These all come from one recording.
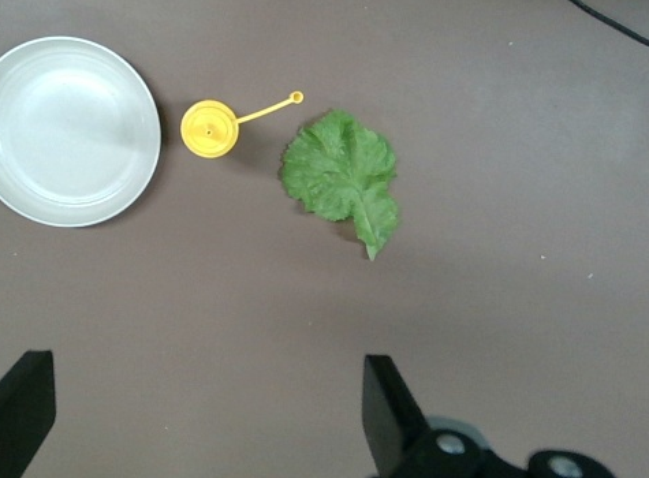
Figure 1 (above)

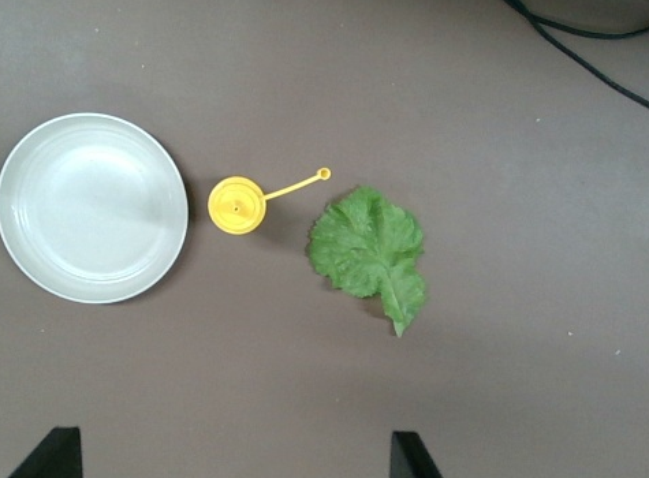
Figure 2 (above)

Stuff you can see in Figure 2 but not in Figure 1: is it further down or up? up
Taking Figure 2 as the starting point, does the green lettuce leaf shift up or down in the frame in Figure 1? up
